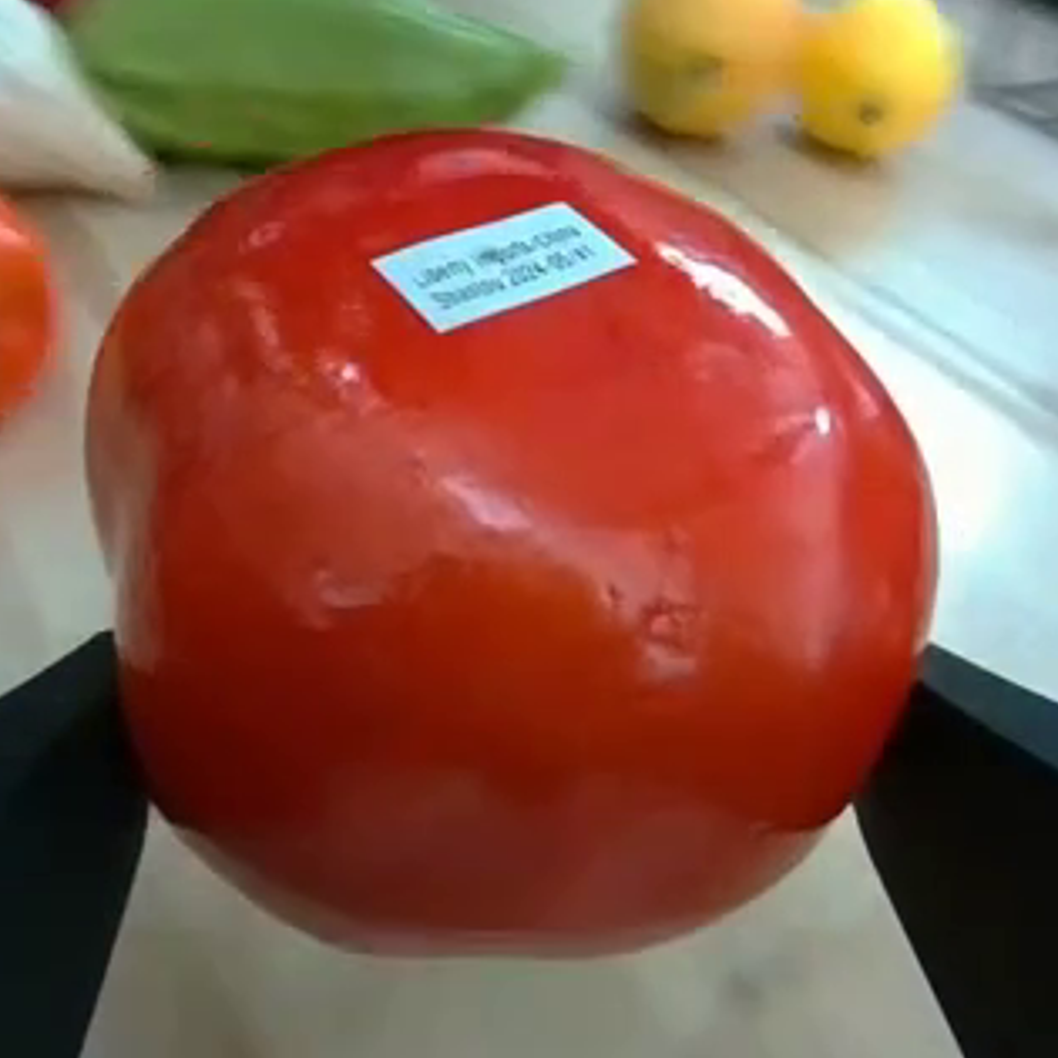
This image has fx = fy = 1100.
How far should the jaws open to grab the red tomato located at (508, 529) (millimetres)? Answer: approx. 67 mm
What's the camera depth reading for the red tomato located at (508, 529) (millimetres)? Answer: approx. 76 mm
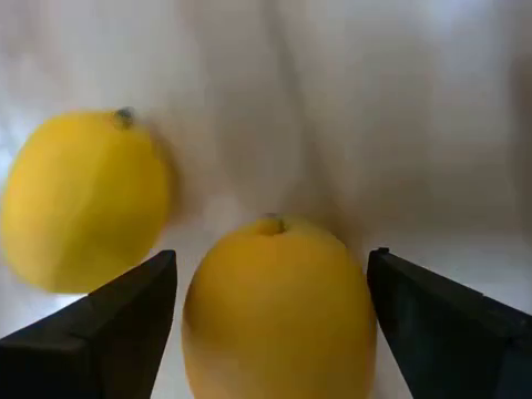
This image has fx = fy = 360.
How far should the jaws open to grab the lemon located at (83, 200) (millimetres)? Answer: approx. 48 mm
What's the camera depth reading for the lemon located at (83, 200) (millimetres)? Answer: approx. 98 mm
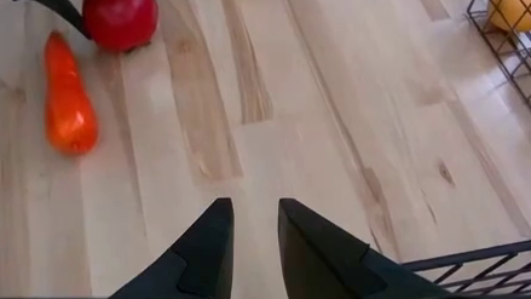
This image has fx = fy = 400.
How far should the jaws open to grab the carrot located at (65, 96) (millimetres)? Answer: approx. 34 mm
What's the camera depth reading for the carrot located at (65, 96) (millimetres)? Answer: approx. 321 mm
